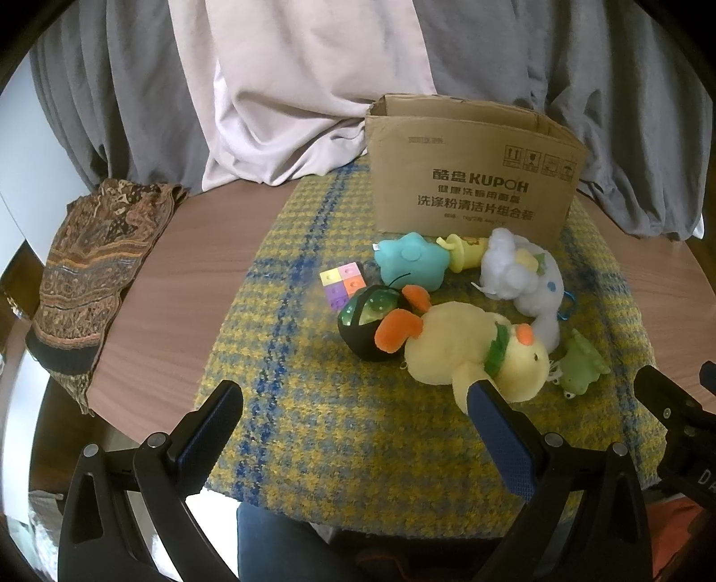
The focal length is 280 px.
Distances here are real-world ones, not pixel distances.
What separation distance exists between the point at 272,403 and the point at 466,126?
0.31m

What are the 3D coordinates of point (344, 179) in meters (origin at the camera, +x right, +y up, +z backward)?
(-0.019, 0.216, -0.446)

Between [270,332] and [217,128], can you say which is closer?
[270,332]

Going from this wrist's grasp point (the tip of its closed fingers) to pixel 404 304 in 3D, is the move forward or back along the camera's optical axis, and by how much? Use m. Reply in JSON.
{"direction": "forward", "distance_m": 0.078}

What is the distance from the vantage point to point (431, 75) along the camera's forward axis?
0.39m

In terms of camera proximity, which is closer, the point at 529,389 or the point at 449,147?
the point at 529,389

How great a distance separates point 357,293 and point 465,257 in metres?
0.12

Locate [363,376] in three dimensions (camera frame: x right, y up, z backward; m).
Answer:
(0.006, -0.062, -0.231)

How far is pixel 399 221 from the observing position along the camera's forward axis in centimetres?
31.5

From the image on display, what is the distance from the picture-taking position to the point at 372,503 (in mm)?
166

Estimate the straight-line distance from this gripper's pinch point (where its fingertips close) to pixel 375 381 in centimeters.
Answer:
10.2

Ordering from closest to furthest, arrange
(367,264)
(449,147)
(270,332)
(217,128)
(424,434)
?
(424,434) < (449,147) < (270,332) < (367,264) < (217,128)

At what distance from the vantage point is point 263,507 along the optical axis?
0.17 meters

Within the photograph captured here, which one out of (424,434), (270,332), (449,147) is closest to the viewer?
(424,434)

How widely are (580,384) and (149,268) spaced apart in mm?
627

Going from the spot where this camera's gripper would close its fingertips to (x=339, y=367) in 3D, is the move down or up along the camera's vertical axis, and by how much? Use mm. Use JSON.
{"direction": "down", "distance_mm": 21}

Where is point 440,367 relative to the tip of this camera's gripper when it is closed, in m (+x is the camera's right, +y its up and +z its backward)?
(0.056, -0.007, -0.042)

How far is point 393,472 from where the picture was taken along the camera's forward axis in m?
0.18

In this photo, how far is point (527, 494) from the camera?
53 millimetres

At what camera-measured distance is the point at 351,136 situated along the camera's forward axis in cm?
48.0

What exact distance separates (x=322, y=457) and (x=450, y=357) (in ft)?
0.41

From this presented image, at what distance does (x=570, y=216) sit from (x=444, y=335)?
369 millimetres

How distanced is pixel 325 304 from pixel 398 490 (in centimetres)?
19.0

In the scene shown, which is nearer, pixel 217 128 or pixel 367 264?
pixel 367 264

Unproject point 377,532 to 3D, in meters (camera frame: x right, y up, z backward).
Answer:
(0.016, -0.168, -0.151)

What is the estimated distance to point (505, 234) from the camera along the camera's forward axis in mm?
218

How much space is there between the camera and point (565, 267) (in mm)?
273
